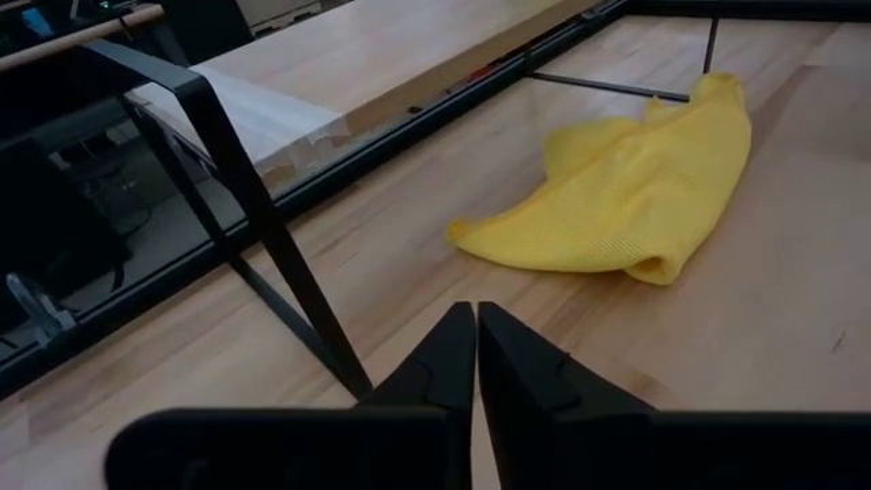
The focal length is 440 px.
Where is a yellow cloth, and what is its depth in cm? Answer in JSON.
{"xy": [623, 210], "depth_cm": 27.7}
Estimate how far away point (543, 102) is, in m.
0.48
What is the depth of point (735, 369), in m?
0.22
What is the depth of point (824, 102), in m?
0.37
